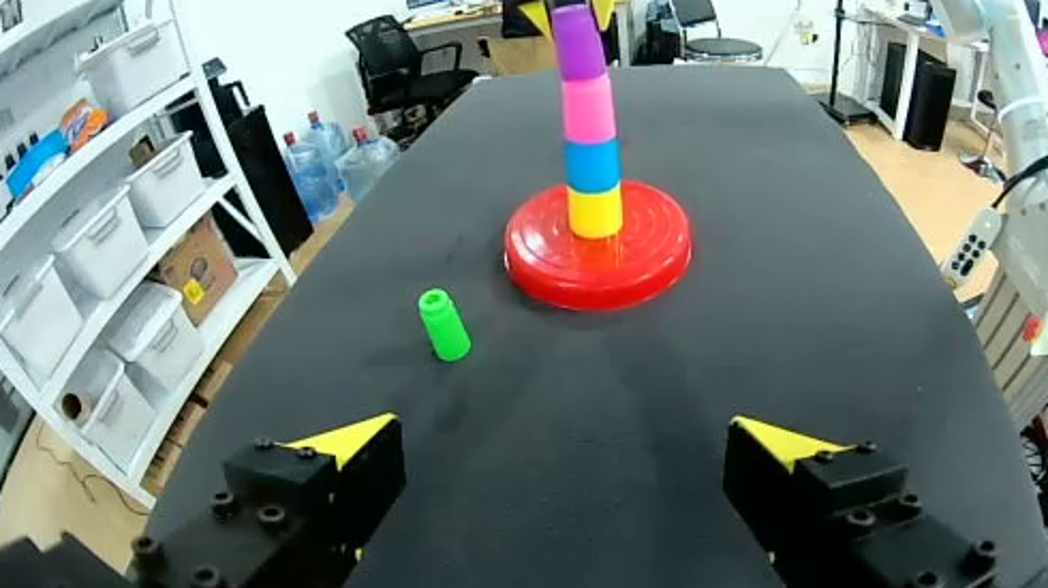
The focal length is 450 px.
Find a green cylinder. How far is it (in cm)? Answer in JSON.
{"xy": [439, 313], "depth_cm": 31.7}
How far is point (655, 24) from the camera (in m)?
2.572
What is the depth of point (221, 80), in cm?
159.8
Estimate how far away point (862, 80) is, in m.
2.490
